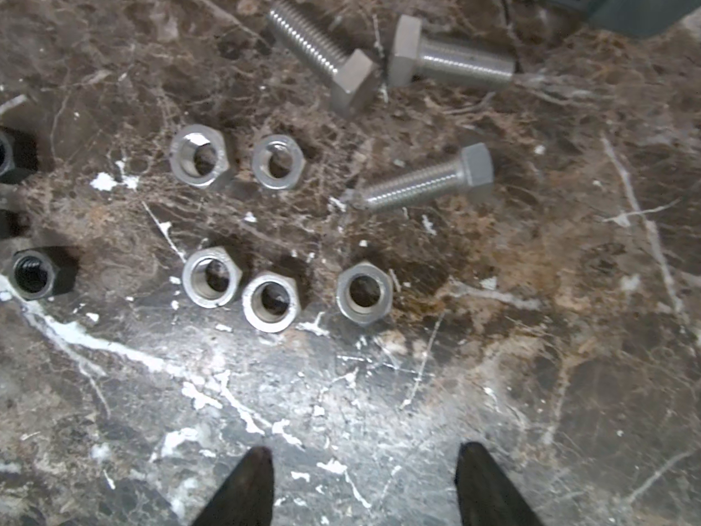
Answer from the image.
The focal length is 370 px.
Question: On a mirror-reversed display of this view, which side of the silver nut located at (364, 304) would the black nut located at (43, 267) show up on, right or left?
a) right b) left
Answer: a

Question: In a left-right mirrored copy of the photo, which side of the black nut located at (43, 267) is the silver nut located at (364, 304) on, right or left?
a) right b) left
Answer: b

